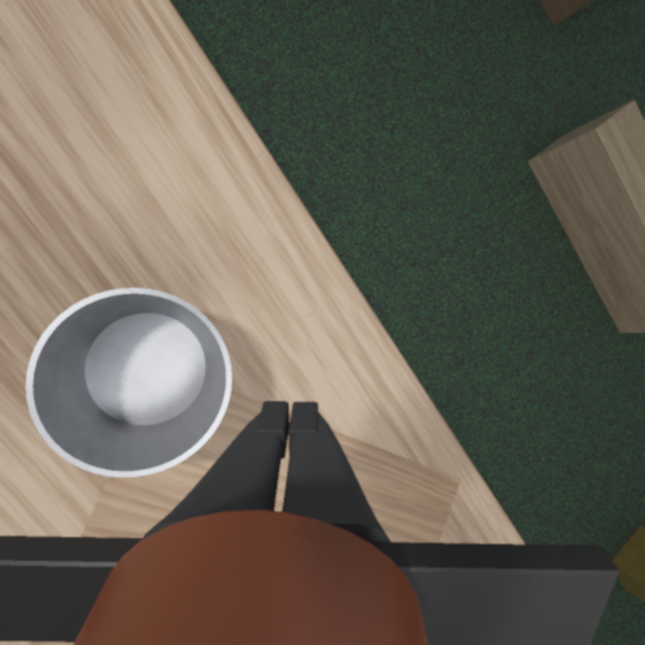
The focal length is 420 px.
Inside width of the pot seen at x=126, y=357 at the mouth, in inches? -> About 4.1 in
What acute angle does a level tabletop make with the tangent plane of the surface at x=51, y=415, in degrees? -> About 89°
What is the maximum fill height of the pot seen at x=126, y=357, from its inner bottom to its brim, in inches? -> About 3.4 in
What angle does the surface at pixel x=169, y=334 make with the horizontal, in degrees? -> About 0°
